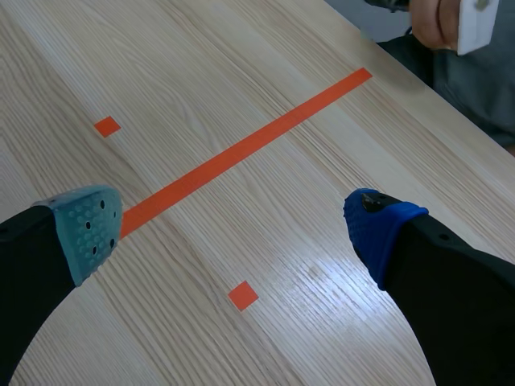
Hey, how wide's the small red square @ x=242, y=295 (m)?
0.019 meters
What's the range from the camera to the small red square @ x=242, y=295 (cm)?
27.7 centimeters
